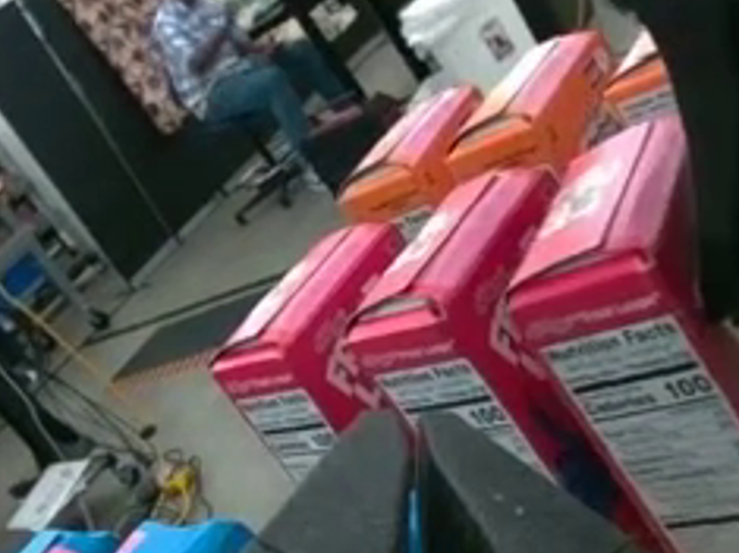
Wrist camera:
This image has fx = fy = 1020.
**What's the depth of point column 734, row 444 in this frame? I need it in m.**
0.24 m

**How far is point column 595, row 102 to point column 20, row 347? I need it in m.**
3.84 m

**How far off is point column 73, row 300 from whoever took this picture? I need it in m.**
5.29 m

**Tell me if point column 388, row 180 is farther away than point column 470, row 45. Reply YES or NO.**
NO

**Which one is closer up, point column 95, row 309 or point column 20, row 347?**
Point column 20, row 347

